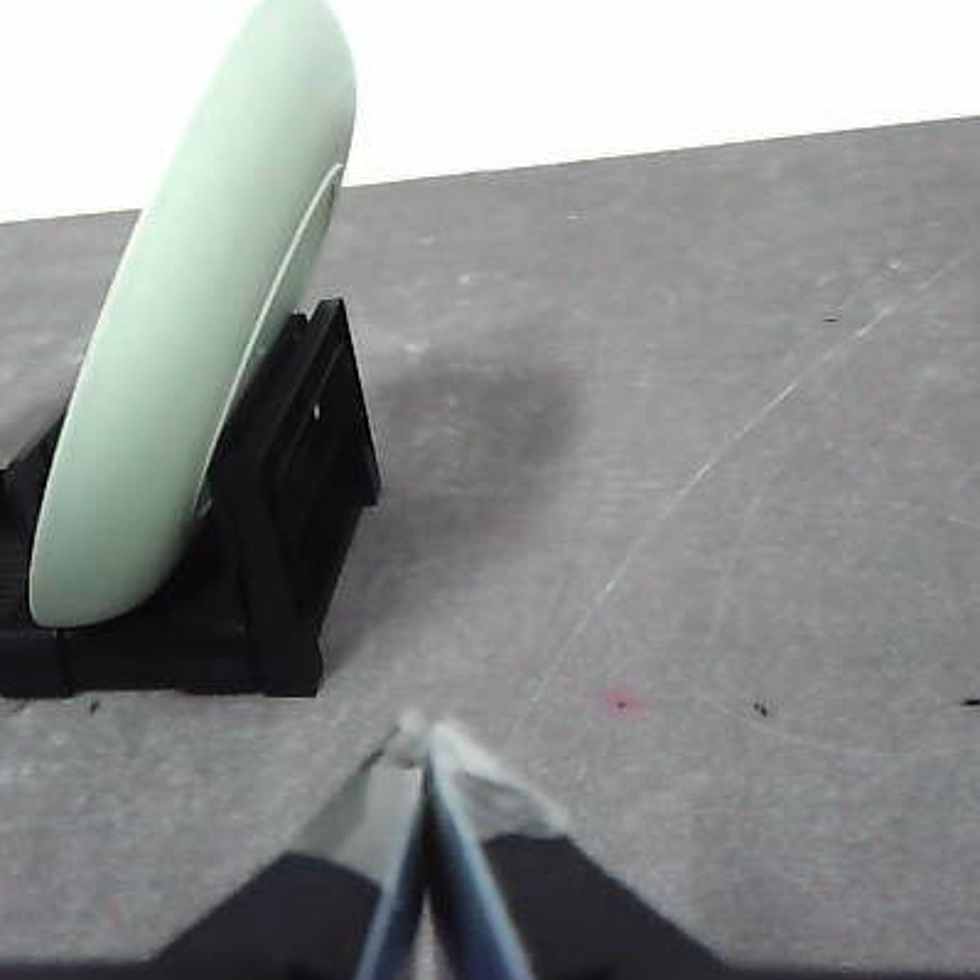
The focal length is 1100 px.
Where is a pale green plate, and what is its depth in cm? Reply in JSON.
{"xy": [222, 251], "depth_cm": 24.5}
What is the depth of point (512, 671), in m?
0.33
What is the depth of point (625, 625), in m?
0.34
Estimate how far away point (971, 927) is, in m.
0.24
